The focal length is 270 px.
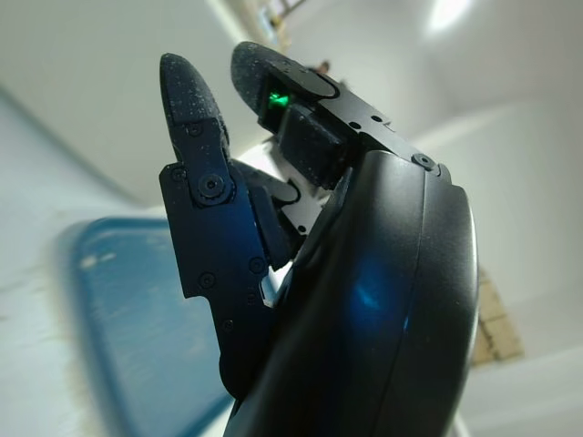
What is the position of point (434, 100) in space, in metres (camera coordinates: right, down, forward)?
(1.882, -1.386, 3.340)

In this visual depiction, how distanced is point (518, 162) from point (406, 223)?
387.0 centimetres

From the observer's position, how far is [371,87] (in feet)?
12.18

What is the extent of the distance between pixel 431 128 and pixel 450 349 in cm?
408.9

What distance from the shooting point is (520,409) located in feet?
8.41

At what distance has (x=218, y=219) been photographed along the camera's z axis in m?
0.07

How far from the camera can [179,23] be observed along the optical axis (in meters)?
0.17

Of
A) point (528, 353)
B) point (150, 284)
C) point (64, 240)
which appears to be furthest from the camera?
point (528, 353)

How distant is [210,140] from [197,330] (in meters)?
0.21

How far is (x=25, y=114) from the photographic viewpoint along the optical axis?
19.0 centimetres

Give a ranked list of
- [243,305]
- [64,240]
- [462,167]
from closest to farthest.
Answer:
[243,305], [64,240], [462,167]

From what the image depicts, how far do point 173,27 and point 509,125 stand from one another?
3792mm

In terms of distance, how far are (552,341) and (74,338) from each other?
13.105 feet

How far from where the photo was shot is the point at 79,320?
161 millimetres

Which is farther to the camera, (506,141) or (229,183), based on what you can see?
(506,141)

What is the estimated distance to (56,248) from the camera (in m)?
0.17

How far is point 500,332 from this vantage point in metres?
2.96

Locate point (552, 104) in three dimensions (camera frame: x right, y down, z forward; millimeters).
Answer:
(2585, -1044, 2529)

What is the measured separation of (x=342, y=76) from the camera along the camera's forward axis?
382.7 cm

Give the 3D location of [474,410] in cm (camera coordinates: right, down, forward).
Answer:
(202.9, 206.9, 281.3)

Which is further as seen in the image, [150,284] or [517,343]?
[517,343]

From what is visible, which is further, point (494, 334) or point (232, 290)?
point (494, 334)

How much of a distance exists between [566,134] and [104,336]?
148.63 inches
